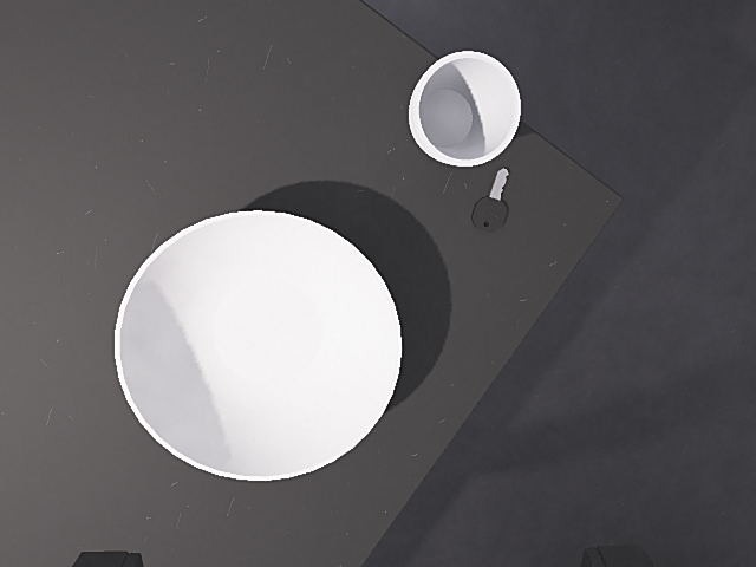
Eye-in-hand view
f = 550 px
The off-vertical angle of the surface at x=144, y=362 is 33 deg.
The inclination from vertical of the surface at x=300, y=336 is 90 deg.
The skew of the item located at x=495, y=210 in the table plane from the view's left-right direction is 72 deg.
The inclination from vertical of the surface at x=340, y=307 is 54 deg.
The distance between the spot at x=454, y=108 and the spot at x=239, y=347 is 23.3 centimetres.
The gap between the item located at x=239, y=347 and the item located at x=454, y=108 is 7.5 centimetres.
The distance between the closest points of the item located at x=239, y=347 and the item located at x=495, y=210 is 9.3 centimetres.
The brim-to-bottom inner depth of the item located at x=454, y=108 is 6.0 centimetres.
